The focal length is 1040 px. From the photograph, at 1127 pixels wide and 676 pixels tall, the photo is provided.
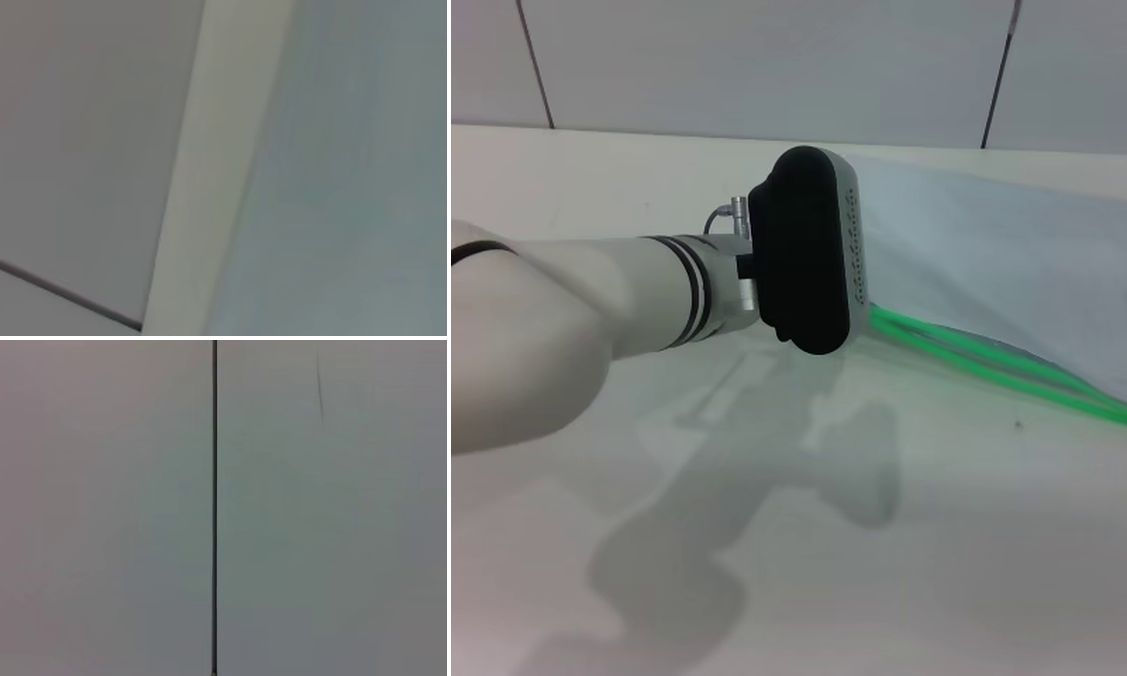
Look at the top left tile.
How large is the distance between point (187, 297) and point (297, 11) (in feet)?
0.43

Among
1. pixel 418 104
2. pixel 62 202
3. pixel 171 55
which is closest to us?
pixel 418 104

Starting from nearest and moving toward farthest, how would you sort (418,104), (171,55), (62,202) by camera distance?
(418,104)
(62,202)
(171,55)

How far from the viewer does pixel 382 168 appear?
36.3 cm

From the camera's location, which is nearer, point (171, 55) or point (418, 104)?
point (418, 104)

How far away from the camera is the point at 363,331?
335mm

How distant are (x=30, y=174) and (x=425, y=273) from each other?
0.16 metres

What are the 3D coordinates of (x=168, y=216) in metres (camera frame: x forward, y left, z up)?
(0.446, 0.024, -0.021)

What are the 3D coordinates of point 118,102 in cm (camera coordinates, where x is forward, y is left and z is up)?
(44.4, 4.4, 2.7)

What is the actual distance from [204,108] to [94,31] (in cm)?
5.8

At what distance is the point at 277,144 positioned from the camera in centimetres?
41.4

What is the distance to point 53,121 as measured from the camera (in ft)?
1.36

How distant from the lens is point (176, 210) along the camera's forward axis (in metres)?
0.44

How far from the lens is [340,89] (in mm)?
401

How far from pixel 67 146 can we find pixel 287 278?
4.23 inches

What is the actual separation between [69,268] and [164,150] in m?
0.08

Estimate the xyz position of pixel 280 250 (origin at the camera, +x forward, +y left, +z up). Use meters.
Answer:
(0.383, -0.021, -0.030)

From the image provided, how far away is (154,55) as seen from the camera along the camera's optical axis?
46.8cm

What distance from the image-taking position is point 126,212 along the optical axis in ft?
1.41

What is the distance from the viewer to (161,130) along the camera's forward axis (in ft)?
1.51

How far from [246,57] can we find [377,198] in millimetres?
124

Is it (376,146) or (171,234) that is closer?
(376,146)
